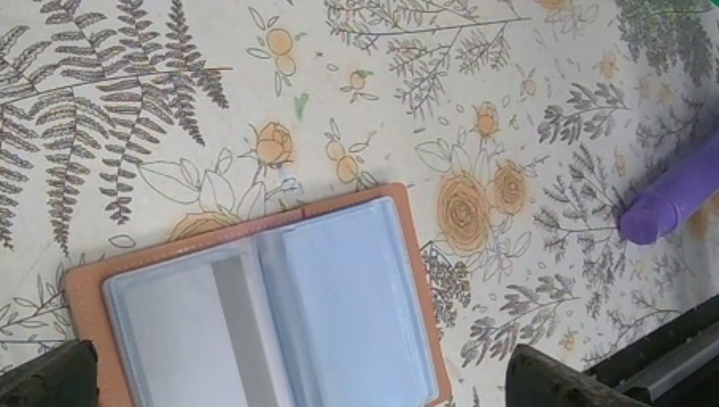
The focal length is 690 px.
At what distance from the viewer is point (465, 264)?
1.141 ft

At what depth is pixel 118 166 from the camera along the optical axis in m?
0.23

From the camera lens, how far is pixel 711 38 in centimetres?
57.7

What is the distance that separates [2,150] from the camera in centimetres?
21.0

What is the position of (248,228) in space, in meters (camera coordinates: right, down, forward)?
(-0.043, 0.010, 0.263)

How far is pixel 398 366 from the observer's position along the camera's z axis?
29.2 cm

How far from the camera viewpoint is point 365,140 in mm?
314

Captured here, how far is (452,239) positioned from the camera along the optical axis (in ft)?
1.13

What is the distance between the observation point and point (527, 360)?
13.6 centimetres

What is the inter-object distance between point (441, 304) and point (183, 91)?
158 millimetres

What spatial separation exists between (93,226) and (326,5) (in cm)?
14.7

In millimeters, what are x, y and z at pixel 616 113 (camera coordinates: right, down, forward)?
(165, -57, 464)

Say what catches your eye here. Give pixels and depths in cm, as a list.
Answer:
- card holder (263,344): 25.3 cm

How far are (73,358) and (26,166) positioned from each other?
10.8cm

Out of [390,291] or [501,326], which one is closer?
[390,291]

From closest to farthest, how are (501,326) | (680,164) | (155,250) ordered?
(155,250)
(501,326)
(680,164)

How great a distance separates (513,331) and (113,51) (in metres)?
0.24

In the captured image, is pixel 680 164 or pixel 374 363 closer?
pixel 374 363
